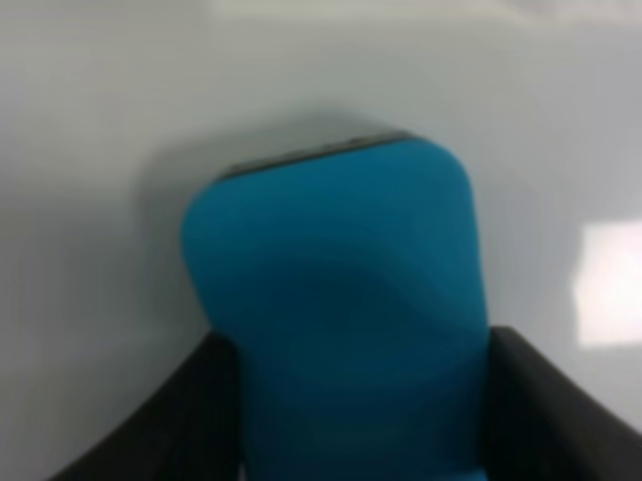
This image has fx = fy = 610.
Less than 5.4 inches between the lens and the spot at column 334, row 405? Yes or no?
Yes
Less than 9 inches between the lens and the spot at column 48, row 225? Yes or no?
Yes
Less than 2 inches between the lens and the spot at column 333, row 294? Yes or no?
No
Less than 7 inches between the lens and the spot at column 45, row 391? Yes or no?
Yes
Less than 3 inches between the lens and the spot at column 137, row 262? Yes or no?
No
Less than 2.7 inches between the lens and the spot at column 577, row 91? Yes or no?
No
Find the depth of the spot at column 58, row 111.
4.2 inches
